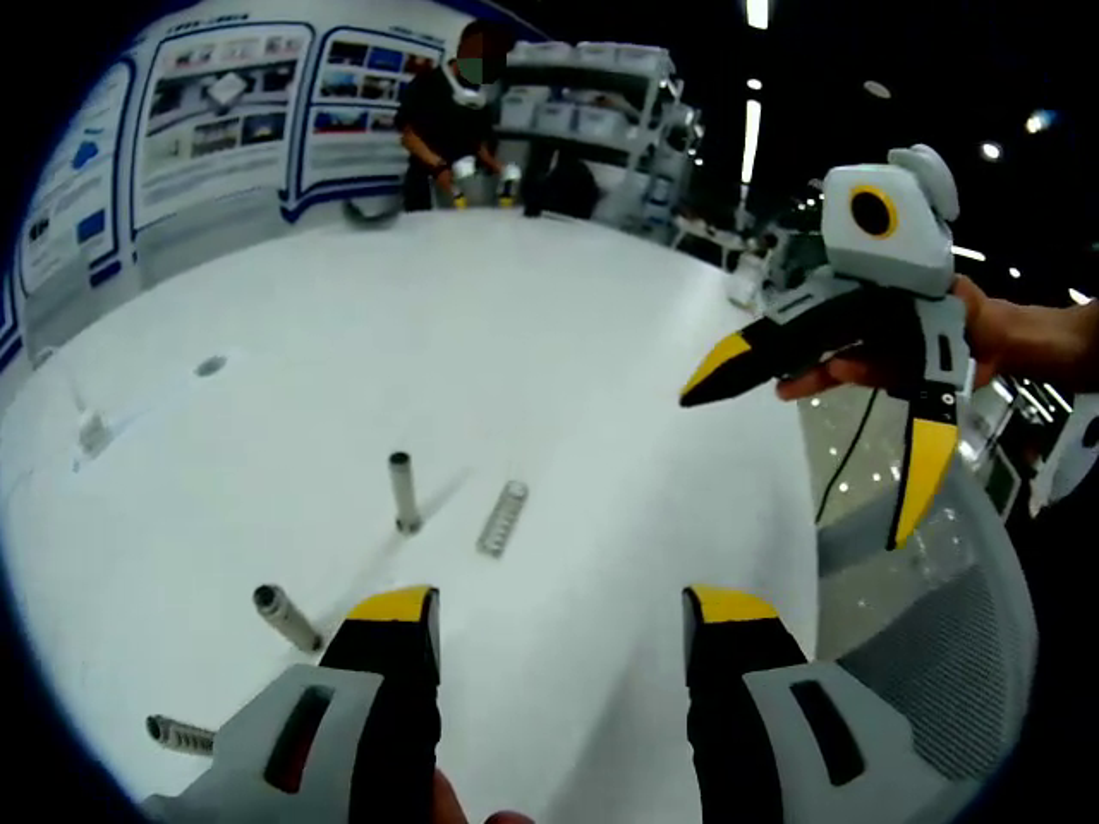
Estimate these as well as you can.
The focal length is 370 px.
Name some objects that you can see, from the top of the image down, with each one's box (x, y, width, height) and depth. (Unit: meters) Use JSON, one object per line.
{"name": "white storage bin", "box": [536, 101, 41, 33], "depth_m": 1.829}
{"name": "white storage bin", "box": [575, 106, 53, 36], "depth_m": 1.744}
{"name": "metal cylinder", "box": [390, 451, 32, 83], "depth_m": 0.191}
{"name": "metal cylinder", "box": [252, 584, 71, 68], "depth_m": 0.095}

